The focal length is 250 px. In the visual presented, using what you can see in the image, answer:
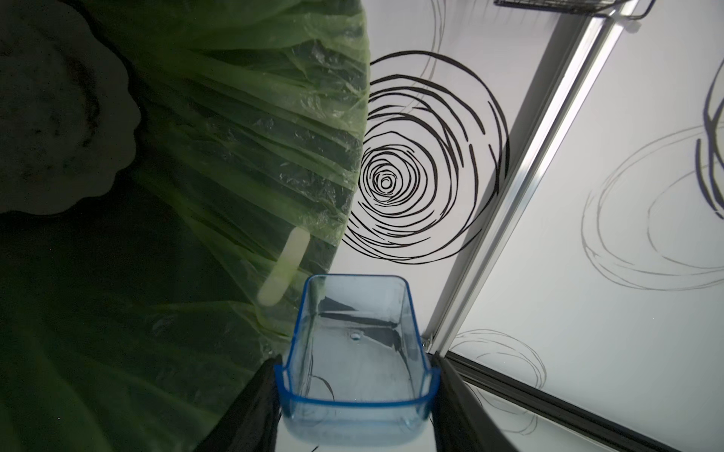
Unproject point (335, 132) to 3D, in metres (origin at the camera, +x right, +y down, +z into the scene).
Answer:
(-0.013, -0.060, 0.175)

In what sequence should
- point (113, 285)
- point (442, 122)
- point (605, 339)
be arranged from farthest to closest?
point (605, 339) > point (442, 122) > point (113, 285)

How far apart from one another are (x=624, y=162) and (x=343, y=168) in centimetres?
34.4

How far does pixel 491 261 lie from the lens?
379 mm

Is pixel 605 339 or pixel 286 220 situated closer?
pixel 286 220

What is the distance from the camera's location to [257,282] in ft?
0.593

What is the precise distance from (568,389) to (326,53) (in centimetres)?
65.0

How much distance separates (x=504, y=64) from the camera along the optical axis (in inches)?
11.74

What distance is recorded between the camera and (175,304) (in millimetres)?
157

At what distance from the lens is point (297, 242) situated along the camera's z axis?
0.198 m

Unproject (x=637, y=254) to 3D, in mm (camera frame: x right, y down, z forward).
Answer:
(374, 37, 334)

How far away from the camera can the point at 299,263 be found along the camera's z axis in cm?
19.3

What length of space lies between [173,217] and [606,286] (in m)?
0.542

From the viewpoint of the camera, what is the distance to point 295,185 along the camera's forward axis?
19.8 centimetres

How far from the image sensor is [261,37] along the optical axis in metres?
0.131

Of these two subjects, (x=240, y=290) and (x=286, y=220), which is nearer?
(x=240, y=290)

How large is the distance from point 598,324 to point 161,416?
0.550 meters

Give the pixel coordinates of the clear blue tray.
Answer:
[355,353]
